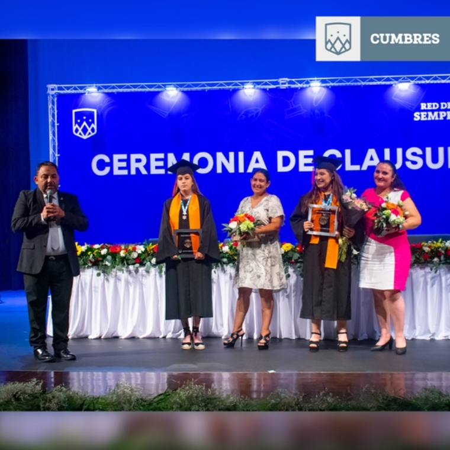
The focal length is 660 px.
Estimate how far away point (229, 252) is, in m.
6.402
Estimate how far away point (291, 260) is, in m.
6.344
